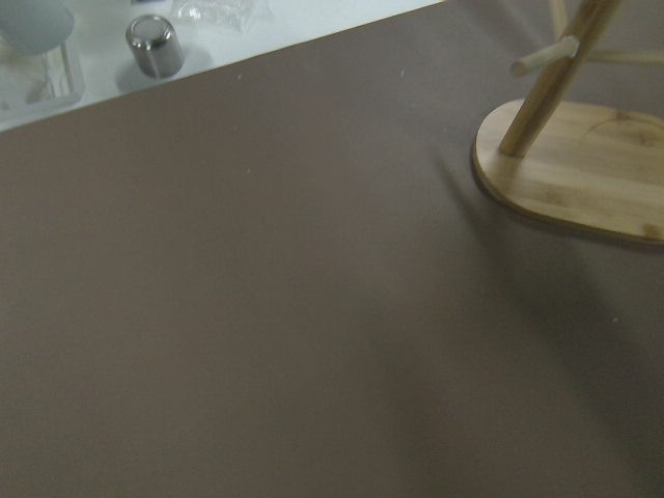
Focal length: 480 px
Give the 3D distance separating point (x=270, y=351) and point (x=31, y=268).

Going straight from point (x=270, y=351) to point (x=31, y=268) covers 0.205 m.

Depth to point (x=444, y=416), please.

The estimated depth of point (x=444, y=416) from the camera is 0.349 m.

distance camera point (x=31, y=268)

From the lens, point (x=31, y=268) is about 0.386 m away.

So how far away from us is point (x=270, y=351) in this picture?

The camera depth at point (x=270, y=351) is 0.364 m.

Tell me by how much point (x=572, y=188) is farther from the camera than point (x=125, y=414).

Point (x=572, y=188) is more remote from the camera than point (x=125, y=414) by 0.078 m.

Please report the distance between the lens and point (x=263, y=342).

From the lens, point (x=263, y=342) is about 0.367 m away.

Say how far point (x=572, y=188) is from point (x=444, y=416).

The distance from point (x=572, y=188) to point (x=444, y=416) is 0.229 m.

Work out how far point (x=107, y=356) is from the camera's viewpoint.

Judging by eye, point (x=107, y=356) is 0.360 m from the camera.

